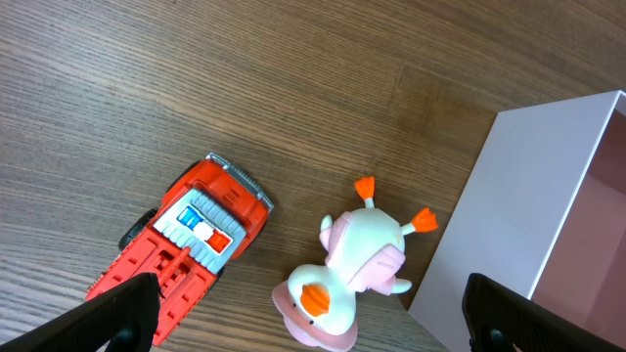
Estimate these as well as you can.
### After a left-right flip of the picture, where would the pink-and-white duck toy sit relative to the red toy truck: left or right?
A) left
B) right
A) left

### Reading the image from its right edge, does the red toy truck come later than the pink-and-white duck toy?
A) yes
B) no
A) yes

